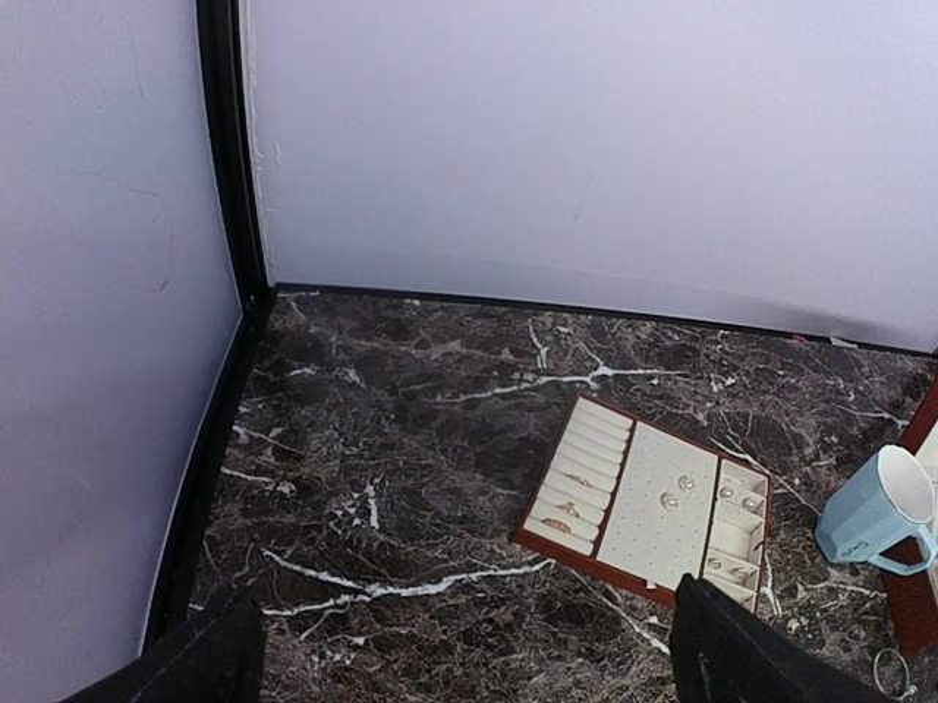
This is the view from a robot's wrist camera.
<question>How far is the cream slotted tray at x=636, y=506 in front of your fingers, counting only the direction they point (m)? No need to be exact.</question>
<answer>0.23 m</answer>
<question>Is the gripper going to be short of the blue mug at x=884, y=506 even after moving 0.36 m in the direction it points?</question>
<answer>no</answer>
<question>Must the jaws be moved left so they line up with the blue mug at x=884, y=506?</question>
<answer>no</answer>
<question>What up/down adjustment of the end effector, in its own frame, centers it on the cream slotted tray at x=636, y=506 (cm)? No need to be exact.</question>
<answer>18 cm down</answer>
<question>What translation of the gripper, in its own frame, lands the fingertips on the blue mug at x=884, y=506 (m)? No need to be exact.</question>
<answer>0.35 m to the right, 0.15 m down, 0.16 m forward</answer>
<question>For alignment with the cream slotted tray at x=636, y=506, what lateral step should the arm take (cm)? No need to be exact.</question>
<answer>14 cm to the right</answer>
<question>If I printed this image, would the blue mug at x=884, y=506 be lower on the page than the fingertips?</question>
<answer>no</answer>
